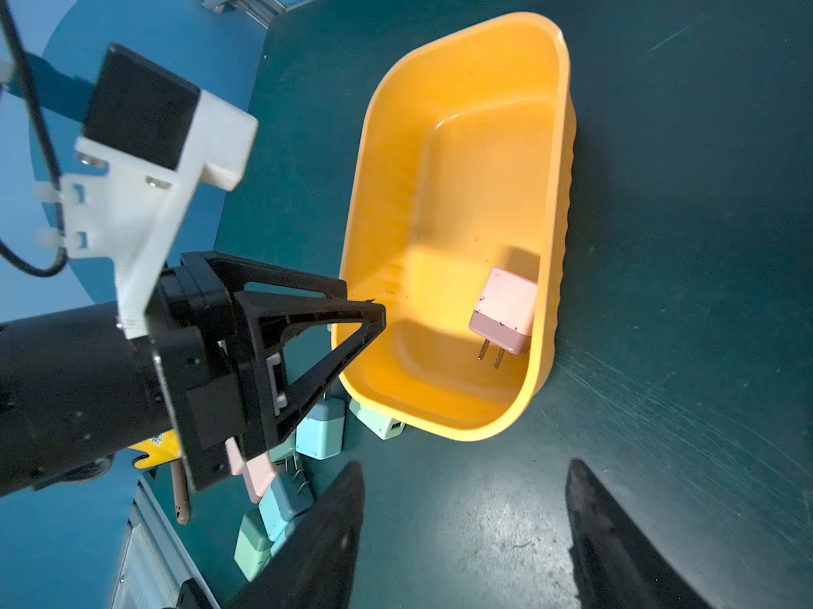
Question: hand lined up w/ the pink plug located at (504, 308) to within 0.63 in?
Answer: No.

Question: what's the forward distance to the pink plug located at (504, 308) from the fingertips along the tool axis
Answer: 14.0 cm.

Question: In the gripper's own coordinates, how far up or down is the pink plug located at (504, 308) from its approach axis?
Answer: Down by 2.4 cm.

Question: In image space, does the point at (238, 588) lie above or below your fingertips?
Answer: Below.

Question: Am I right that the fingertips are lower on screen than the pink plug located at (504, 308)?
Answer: Yes.

